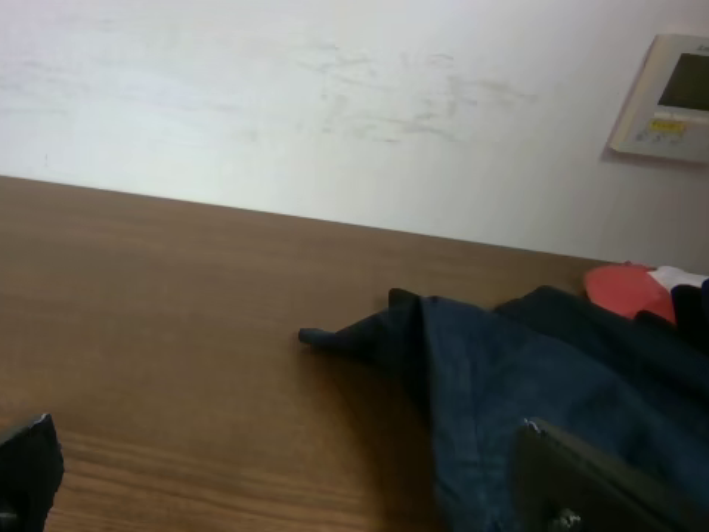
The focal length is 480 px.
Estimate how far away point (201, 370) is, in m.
0.36
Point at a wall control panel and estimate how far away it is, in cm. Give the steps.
Position in the image: (697, 98)
Edges: (685, 158), (690, 35)
Size in pixels = sqrt((690 - 685)^2 + (158 - 35)^2) = 123 px
Real size: about 13.0 cm
Distance = focal length * real size / size in pixels = 480 * 13.0 / 123 = 50.7 cm
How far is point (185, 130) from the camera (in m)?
0.59
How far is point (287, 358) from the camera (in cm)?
38.5
